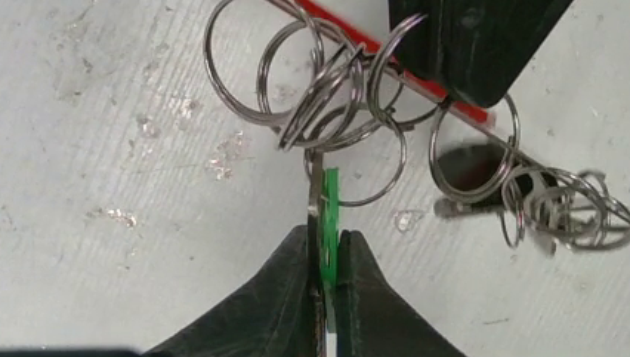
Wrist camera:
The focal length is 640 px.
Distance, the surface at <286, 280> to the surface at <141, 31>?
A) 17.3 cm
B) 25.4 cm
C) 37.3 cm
A)
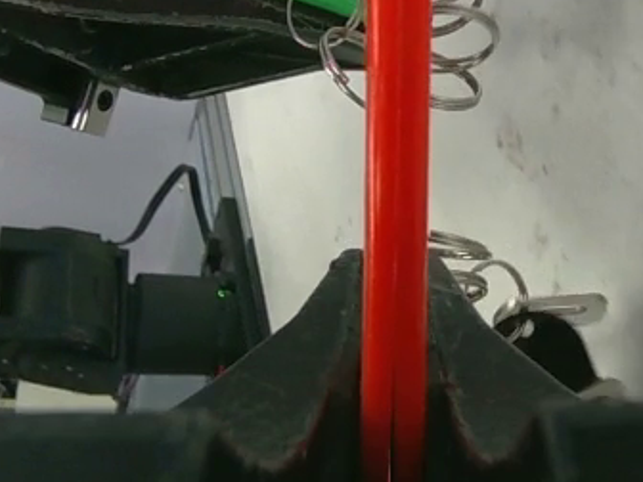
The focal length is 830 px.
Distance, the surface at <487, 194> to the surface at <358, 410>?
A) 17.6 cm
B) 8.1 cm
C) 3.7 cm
A)
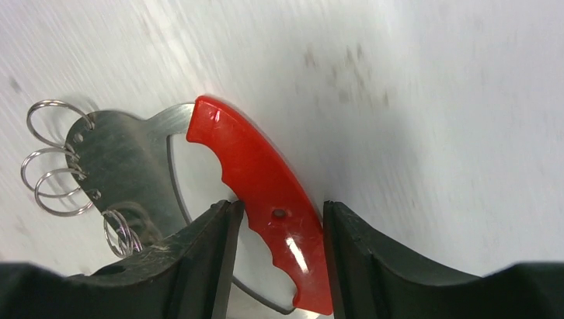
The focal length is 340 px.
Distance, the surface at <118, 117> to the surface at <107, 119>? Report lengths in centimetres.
0.5 cm
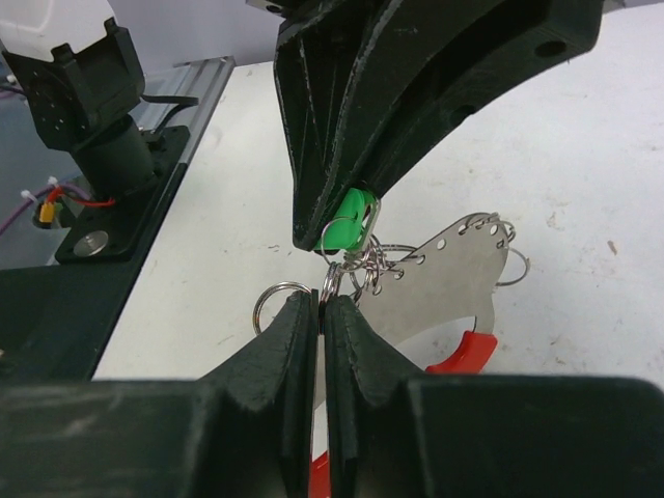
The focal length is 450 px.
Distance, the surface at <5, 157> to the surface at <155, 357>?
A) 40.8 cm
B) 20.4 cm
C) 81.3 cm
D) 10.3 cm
A)
